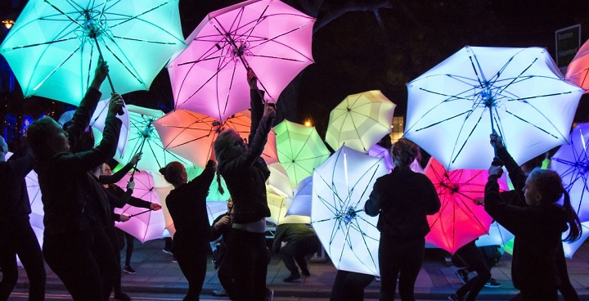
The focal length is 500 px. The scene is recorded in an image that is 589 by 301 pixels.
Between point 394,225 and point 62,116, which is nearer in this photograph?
point 394,225

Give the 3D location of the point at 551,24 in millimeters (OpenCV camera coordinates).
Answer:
(9305, -4542, 18016)

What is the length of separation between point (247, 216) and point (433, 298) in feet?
12.9

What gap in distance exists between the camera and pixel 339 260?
5086 millimetres

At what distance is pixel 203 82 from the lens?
17.3 feet

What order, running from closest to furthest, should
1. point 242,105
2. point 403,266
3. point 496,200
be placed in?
point 496,200, point 403,266, point 242,105

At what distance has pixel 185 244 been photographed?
16.4 feet

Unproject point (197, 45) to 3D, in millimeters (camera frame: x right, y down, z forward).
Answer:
(-983, -1066, 5051)

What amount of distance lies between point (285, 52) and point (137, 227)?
347cm

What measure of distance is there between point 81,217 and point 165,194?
123 inches

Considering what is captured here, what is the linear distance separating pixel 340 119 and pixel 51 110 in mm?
13235

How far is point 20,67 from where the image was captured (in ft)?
13.9

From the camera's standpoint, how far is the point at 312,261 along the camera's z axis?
29.3 feet

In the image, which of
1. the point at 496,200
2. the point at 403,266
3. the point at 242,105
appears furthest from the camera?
the point at 242,105

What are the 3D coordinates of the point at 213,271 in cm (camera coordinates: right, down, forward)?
(-137, 203, 839)

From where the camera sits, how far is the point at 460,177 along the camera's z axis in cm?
556

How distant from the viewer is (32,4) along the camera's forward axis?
4.05 m

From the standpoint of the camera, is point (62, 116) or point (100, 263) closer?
point (100, 263)

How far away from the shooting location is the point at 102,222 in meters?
4.34

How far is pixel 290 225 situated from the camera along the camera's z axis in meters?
7.66

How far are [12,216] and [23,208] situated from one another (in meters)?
0.16

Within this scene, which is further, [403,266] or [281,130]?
[281,130]

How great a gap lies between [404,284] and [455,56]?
6.98 feet
